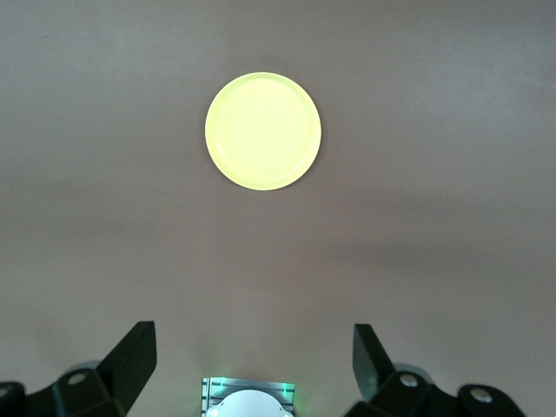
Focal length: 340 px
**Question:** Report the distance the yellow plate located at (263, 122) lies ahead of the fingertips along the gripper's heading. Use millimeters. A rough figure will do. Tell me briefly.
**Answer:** 403 mm from the fingertips.

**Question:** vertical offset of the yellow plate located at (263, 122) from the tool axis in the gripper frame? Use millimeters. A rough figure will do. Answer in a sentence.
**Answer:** Move 157 mm up.

